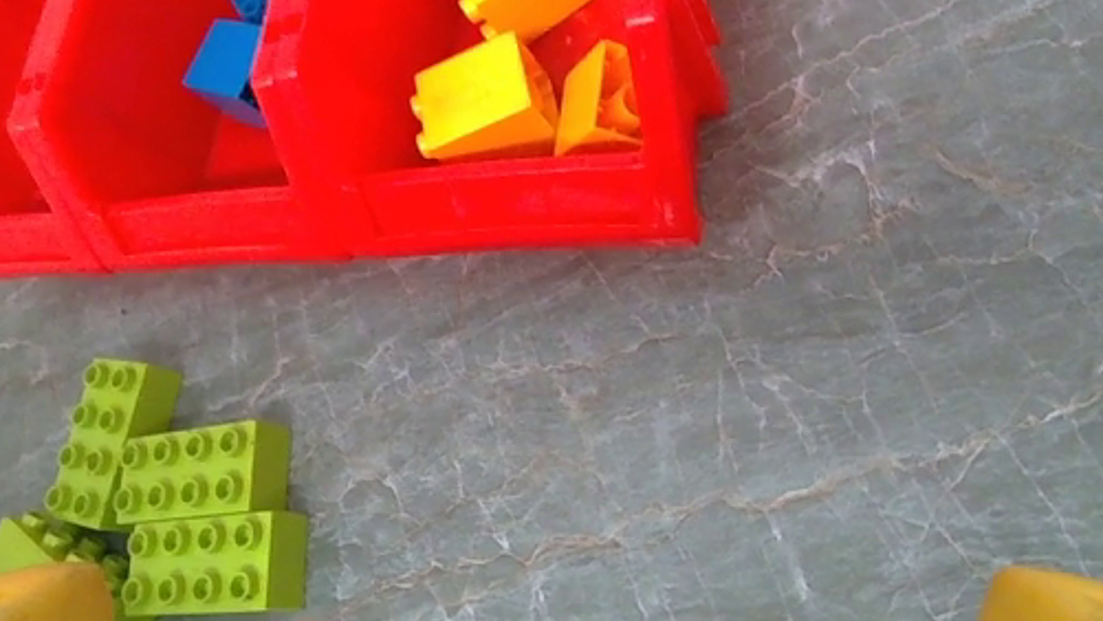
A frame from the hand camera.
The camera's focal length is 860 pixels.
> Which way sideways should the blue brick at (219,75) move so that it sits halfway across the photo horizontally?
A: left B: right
B: right
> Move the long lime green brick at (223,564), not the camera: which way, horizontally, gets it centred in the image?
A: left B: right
B: right
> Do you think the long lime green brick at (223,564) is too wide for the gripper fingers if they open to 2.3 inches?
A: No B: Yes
A: No
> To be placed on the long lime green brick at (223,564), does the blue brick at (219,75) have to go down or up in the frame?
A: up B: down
B: down
